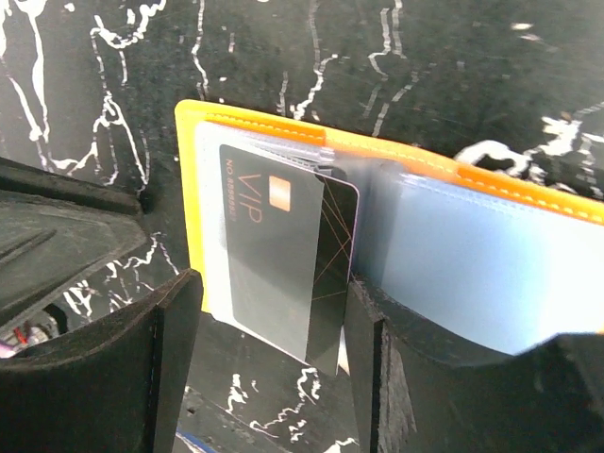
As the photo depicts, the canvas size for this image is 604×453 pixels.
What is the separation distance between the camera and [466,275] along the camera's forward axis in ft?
0.399

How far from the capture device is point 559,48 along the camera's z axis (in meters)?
0.097

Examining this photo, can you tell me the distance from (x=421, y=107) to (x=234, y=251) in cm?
8.7

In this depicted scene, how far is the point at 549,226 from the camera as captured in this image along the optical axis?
0.106m

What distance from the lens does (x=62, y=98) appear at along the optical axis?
0.185m

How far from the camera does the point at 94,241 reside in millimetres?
165

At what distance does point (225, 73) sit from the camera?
0.141 meters

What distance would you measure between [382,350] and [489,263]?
0.159 feet

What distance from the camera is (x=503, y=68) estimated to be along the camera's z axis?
0.104 m

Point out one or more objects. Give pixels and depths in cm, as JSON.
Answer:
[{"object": "dark grey plastic card", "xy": [285, 255], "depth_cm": 14.8}, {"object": "orange leather card holder", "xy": [193, 171], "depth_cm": 15.9}]

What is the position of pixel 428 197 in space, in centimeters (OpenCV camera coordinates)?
(3.6, -0.8, 11.8)

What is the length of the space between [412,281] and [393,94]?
5.8 cm

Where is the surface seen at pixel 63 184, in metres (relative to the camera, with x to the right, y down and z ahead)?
(-0.105, -0.019, 0.177)

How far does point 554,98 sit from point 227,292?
0.442ft

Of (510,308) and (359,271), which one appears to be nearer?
(510,308)

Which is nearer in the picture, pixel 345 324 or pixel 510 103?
pixel 510 103

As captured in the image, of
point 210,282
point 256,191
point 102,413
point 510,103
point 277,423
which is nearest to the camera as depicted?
point 102,413

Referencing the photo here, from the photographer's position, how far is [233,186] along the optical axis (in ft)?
0.478
